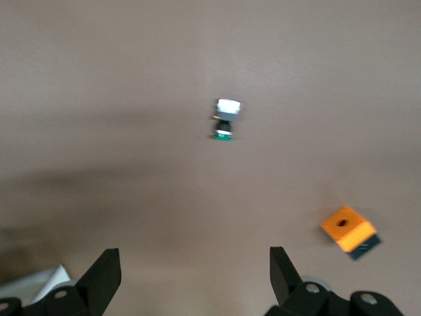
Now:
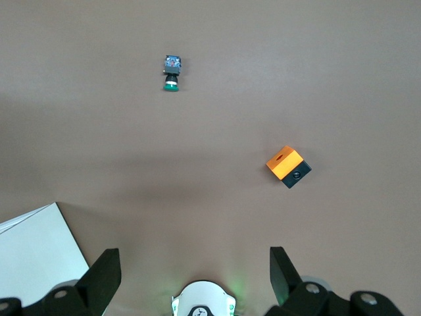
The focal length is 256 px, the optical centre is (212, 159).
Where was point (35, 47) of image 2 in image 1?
[43, 78]
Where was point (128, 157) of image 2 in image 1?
[159, 216]
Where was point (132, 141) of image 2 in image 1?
[165, 197]
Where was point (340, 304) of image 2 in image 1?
on the gripper
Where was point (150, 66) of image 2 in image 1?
[195, 110]
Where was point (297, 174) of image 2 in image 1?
[364, 247]
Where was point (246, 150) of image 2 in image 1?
[300, 210]
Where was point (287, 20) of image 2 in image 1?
[363, 64]
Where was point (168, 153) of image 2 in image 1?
[208, 211]
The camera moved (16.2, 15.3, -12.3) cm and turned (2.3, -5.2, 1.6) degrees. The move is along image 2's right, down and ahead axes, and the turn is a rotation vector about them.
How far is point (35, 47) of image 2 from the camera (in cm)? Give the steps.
In image 1: (43, 78)
Lens distortion: small
With the camera's turn undone = (43, 78) rotated by (-2.3, 5.2, -1.6) degrees = (74, 97)
Disparity in y = 97 - 47 = 50 px
Pixels from centre = 97 - 159 = -62 px
Depth = (focal length * move down - pixels from centre * move ahead) / disparity = (256 * 15.3 - (-62) * (-12.3)) / 50 = (3916.8 - 762.6) / 50 = 3154.2 / 50 = 63.1 cm
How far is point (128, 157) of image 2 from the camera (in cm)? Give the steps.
In image 1: (159, 216)
Lens distortion: small
With the camera's turn undone = (159, 216) rotated by (-2.3, 5.2, -1.6) degrees = (184, 227)
Disparity in y = 227 - 157 = 70 px
Pixels from centre = 227 - 159 = 68 px
Depth = (focal length * move down - pixels from centre * move ahead) / disparity = (256 * 15.3 - 68 * (-12.3)) / 70 = (3916.8 - (-836.4)) / 70 = 4753.2 / 70 = 67.9 cm
